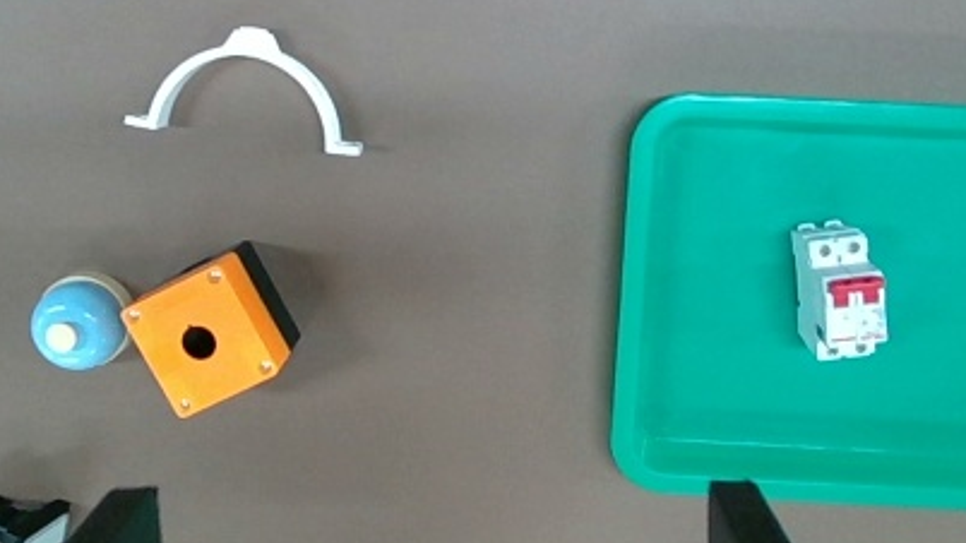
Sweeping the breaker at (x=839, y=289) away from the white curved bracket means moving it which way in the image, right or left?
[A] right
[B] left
[A] right

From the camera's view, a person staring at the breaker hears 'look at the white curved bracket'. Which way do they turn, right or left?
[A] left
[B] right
[A] left

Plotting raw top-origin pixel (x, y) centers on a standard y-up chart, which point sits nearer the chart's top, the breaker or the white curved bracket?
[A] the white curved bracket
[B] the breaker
[B] the breaker

